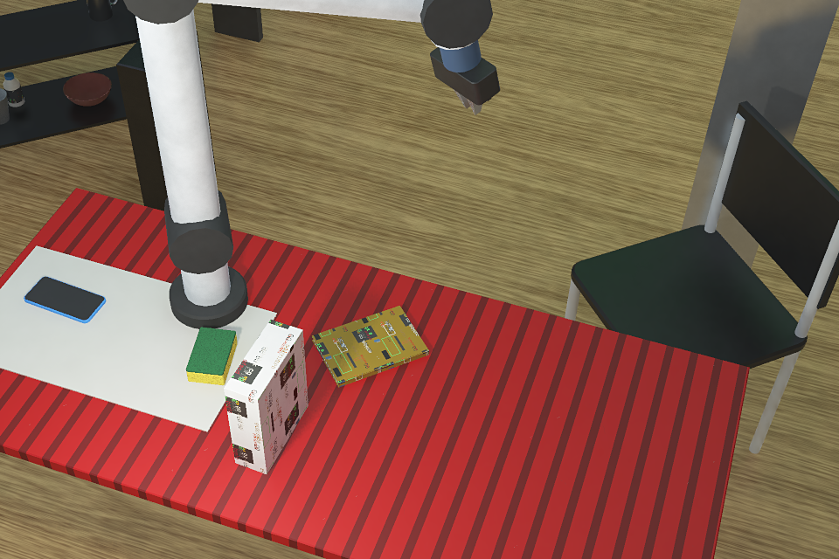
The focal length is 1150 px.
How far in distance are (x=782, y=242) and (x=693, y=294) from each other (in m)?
0.24

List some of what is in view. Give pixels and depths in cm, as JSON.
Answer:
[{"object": "box", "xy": [267, 396], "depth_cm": 179.2}, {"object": "book", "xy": [370, 346], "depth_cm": 208.2}]

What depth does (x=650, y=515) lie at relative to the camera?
186.2cm

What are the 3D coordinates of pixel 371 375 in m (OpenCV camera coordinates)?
(-0.085, 0.171, 2.049)

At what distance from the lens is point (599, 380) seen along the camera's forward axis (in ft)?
6.75

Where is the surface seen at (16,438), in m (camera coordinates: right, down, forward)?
(-0.680, 0.267, 1.936)

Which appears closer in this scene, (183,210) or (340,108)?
(183,210)

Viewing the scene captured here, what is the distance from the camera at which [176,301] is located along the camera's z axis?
6.927ft

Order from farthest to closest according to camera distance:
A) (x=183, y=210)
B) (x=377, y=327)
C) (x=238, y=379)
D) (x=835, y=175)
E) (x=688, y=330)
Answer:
(x=835, y=175)
(x=688, y=330)
(x=377, y=327)
(x=183, y=210)
(x=238, y=379)

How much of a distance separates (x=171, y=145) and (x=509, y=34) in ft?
8.77

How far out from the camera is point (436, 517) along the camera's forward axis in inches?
72.82

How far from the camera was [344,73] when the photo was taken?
4.11 metres

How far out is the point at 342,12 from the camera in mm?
1729

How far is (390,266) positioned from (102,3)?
1.31m

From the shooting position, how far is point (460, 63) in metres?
1.85

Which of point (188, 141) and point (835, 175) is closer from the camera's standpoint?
point (188, 141)

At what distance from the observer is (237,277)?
7.082 ft

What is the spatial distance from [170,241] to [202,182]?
0.424 feet
